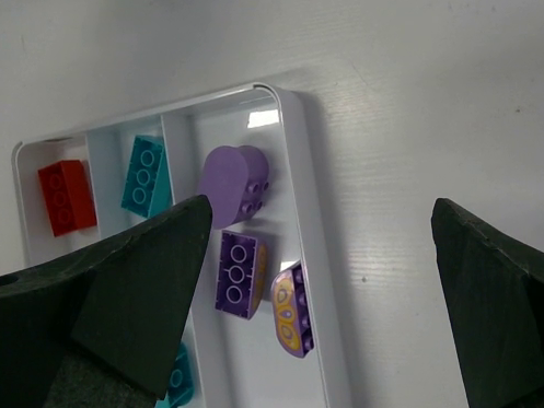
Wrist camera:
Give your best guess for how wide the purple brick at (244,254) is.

about 3.7 centimeters

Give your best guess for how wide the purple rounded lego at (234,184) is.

about 5.1 centimeters

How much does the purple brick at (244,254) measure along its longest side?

about 6.2 centimeters

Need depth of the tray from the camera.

about 35.1 centimeters

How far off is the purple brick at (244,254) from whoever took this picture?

about 33.4 centimeters

